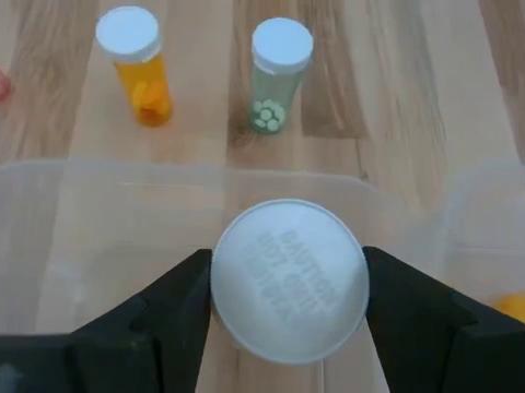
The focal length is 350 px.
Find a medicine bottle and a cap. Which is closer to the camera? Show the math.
Medicine bottle: at (283, 39), depth ≈ 15.2 cm
Cap: at (288, 278), depth ≈ 9.1 cm
Compare the depths: 9.1 < 15.2
Closer to the camera: cap
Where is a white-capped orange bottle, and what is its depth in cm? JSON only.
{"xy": [127, 32], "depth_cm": 14.9}
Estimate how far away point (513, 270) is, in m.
0.186
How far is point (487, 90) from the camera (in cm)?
22.4
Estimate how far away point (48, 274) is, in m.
0.173
